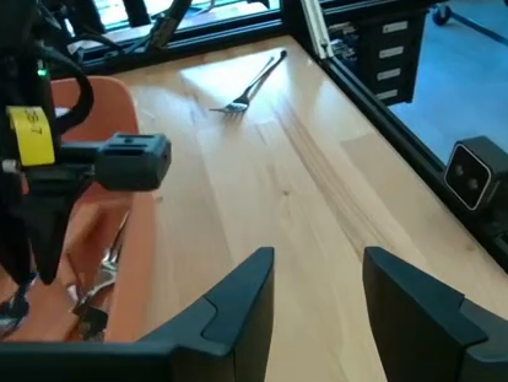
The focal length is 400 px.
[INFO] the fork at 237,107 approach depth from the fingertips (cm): 39.9
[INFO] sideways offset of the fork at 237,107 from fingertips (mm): 65 left
